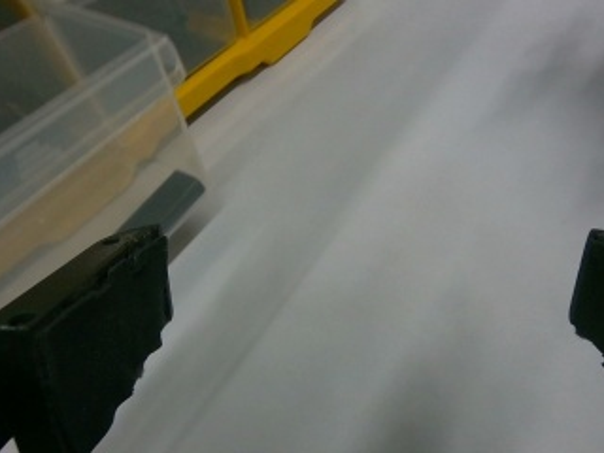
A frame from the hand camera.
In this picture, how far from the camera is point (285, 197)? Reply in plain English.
Maybe 23.0 cm.
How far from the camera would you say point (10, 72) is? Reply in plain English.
I'd estimate 18.4 cm.
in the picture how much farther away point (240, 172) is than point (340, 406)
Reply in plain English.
Around 8.7 cm, I think.
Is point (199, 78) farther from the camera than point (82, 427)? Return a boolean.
True
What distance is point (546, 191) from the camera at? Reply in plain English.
Roughly 20.8 cm from the viewpoint.
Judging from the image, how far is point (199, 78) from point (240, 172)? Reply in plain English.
Roughly 7.5 cm.
